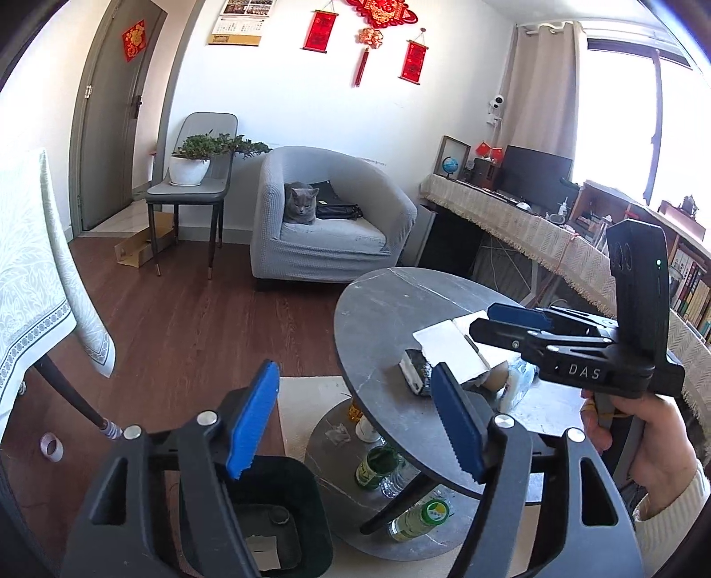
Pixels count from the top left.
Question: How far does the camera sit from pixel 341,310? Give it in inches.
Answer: 13.9 inches.

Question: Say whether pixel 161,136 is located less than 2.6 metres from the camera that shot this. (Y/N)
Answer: Y.

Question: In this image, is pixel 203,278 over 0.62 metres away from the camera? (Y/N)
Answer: Y.

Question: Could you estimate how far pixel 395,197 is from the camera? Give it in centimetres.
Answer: 121.3 centimetres.

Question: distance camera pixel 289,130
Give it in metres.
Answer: 1.368 metres.

